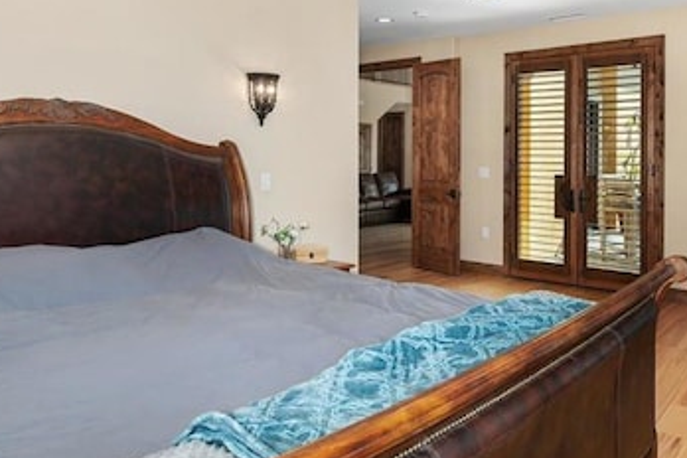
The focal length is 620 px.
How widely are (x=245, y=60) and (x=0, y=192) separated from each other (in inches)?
64.2

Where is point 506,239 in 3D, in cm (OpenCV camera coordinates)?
(171, 10, 639)

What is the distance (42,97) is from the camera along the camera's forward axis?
2.92 metres

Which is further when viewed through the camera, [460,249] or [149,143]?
[460,249]

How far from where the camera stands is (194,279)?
111 inches

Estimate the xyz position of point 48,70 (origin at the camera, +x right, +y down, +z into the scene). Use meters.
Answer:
(-1.39, -0.76, 2.94)

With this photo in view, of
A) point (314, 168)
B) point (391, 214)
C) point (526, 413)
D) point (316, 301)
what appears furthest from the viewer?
point (391, 214)

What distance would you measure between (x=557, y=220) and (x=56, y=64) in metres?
4.69

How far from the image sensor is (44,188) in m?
2.81

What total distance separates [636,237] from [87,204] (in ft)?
15.4

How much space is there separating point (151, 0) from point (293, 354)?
7.52 ft

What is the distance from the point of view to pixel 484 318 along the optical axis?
2.06 metres

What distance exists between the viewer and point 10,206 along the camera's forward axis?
273 cm

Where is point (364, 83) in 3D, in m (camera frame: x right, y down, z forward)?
(0.40, -2.71, 11.24)

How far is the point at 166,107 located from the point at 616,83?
413cm

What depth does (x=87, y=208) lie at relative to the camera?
2.95m

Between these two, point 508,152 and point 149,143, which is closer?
point 149,143

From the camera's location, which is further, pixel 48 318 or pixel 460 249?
pixel 460 249

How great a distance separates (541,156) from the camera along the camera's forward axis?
6.05m

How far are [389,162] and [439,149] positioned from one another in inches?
262

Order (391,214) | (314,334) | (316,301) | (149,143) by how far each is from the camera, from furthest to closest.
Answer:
(391,214) → (149,143) → (316,301) → (314,334)

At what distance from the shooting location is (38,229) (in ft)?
9.21

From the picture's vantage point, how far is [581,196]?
5781mm
